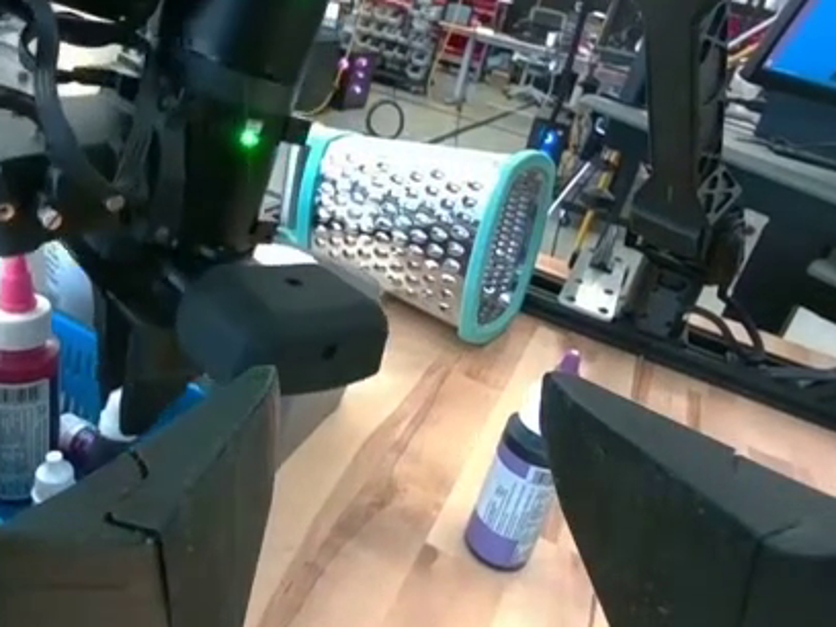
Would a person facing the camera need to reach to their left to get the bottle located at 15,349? no
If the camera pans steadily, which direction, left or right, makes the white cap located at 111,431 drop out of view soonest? right
